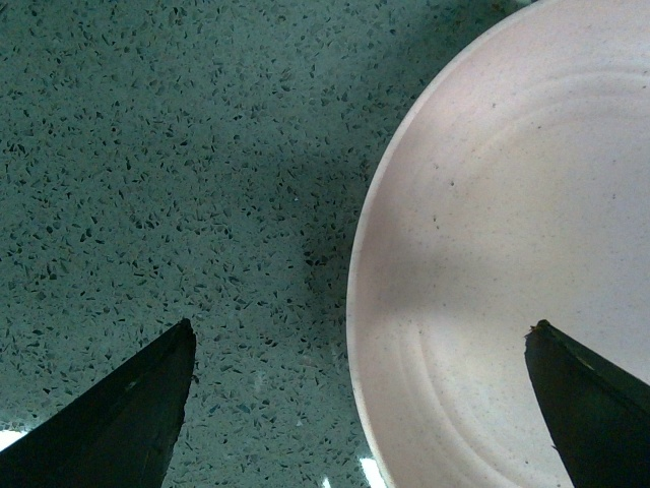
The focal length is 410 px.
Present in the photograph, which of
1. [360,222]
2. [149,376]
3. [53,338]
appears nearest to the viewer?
[149,376]

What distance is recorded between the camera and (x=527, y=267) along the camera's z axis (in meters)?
0.155

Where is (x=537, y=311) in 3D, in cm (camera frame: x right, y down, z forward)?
(8.2, 2.4, 15.5)

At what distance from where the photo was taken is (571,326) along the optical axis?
0.155 m

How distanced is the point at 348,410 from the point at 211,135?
11.3cm

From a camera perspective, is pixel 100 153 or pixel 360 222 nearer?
pixel 360 222

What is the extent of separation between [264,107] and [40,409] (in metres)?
0.134

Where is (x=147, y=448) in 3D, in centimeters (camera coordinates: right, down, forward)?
(-3.4, 3.8, 7.7)

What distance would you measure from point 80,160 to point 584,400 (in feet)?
0.549

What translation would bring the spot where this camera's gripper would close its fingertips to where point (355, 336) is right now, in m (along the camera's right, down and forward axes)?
(0.000, 0.004, 0.019)

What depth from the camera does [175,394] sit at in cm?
8.7

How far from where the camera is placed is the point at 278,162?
151mm

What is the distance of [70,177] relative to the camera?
5.72 inches

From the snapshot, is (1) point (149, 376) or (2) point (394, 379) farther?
(2) point (394, 379)

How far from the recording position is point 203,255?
14.8 cm

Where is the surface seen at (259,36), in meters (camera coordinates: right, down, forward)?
(-0.025, -0.081, 0.153)

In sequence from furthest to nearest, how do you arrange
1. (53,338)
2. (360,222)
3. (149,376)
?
1. (53,338)
2. (360,222)
3. (149,376)

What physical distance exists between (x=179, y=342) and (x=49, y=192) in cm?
9.6

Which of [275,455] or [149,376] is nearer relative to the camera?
[149,376]

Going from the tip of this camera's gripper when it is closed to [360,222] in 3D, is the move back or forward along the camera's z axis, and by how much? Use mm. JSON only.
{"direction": "forward", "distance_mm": 19}

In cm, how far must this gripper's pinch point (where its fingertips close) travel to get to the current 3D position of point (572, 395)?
4.7

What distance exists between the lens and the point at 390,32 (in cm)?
15.7

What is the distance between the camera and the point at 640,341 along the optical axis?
0.157 m

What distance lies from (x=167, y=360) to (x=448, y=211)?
4.45 inches

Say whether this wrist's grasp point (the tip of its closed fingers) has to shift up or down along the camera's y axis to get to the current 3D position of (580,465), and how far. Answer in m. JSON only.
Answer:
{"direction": "down", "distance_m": 0.023}

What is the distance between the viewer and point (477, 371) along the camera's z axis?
0.499 ft

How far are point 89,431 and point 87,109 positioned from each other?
12.6 centimetres
